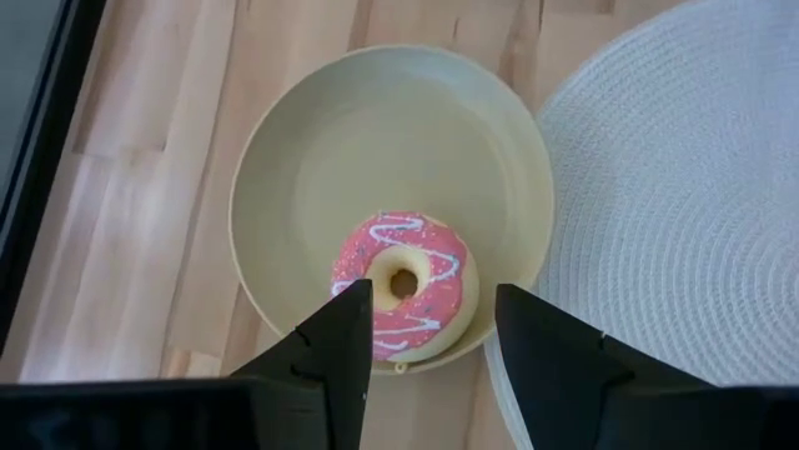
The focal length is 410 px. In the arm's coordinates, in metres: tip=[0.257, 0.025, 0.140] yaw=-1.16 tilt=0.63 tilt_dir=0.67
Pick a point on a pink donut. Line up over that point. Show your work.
Pink donut: at (405, 281)
Going straight down, the gripper lands at: (459, 316)
Gap right in the picture ≈ -0.031 m
Gap up in the picture ≈ 0.020 m
Picture right, in the arm's axes = (cos(yaw), sin(yaw)) = (cos(-1.16), sin(-1.16)) = (0.399, -0.917)
Picture up, in the arm's axes = (-sin(yaw), cos(yaw)) = (0.917, 0.399)
Move = gap right × picture right + gap up × picture up = -0.031 × (0.399, -0.917) + 0.020 × (0.917, 0.399) = (0.006, 0.036) m
Target = tip + move = (0.257, 0.025) + (0.006, 0.036) = (0.263, 0.061) m
Distance to move = √(0.006² + 0.036²) = 0.036 m
Already lined up (within 0.02 m)? 0.036 ≥ 0.02, so no
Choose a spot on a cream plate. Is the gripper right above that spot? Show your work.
Cream plate: at (323, 138)
Going straight down, the gripper lands at: (459, 316)
Gap right in the picture ≈ -0.088 m
Gap up in the picture ≈ 0.119 m
Picture right, in the arm's axes = (cos(yaw), sin(yaw)) = (cos(-1.16), sin(-1.16)) = (0.399, -0.917)
Picture up, in the arm's axes = (-sin(yaw), cos(yaw)) = (0.917, 0.399)
Move = gap right × picture right + gap up × picture up = -0.088 × (0.399, -0.917) + 0.119 × (0.917, 0.399) = (0.074, 0.128) m
Target = tip + move = (0.257, 0.025) + (0.074, 0.128) = (0.331, 0.153) m
Distance to move = √(0.074² + 0.128²) = 0.148 m
Lined up (within 0.02 m)? 0.148 ≥ 0.02, so no
